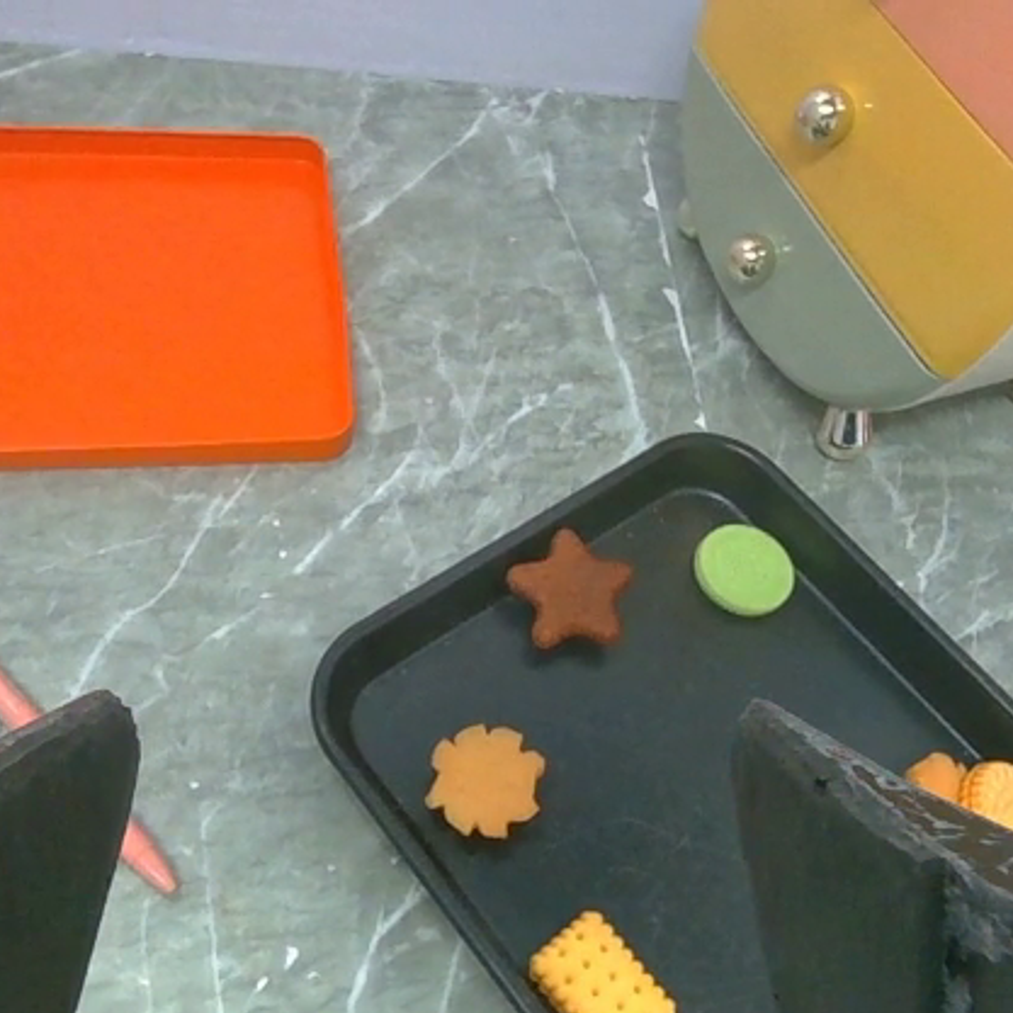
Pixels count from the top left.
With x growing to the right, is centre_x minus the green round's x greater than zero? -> no
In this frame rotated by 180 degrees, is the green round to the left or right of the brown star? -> left
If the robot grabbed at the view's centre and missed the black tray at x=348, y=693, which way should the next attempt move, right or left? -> left
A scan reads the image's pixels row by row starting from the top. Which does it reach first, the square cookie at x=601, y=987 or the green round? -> the green round
